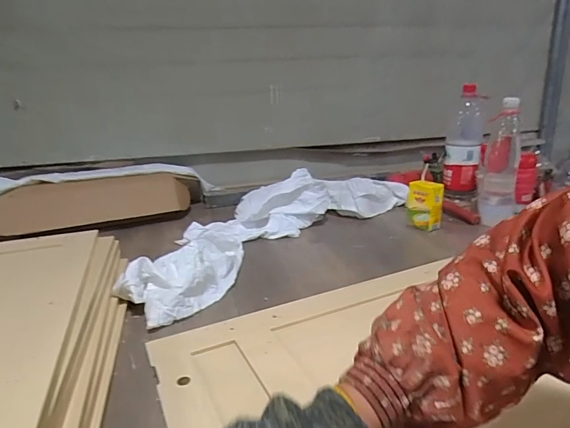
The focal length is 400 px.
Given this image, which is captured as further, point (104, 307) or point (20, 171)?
point (20, 171)

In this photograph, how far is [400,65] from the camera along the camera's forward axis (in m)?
1.424

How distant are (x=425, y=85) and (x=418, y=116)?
11.4 cm

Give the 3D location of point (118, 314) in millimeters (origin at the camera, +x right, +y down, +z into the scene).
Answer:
(-253, 152, 614)

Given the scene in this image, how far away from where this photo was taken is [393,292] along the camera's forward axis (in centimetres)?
63.4

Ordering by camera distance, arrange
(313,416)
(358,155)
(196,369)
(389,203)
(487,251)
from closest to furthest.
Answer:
(313,416)
(487,251)
(196,369)
(389,203)
(358,155)

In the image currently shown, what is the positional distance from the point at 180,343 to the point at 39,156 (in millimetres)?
1301

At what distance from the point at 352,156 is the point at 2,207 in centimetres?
109.5

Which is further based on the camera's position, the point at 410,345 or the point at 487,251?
the point at 487,251

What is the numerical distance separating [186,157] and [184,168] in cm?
3.9

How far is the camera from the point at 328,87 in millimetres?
1325

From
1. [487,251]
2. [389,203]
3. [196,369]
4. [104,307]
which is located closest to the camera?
[487,251]

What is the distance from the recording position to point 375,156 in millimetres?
1543

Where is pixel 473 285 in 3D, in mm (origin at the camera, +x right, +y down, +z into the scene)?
(140, 54, 301)

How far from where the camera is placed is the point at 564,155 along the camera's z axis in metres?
1.715

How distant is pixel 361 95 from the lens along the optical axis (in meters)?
1.402

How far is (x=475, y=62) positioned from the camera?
150.8 centimetres

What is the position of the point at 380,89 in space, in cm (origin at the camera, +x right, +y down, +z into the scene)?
(33.2, -43.6, 141.2)

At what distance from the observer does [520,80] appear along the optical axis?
1.585 meters

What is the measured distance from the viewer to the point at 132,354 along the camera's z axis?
20.91 inches

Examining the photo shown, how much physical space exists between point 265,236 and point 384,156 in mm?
816

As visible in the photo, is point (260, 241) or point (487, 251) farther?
point (260, 241)

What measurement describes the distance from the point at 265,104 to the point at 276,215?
0.462 m
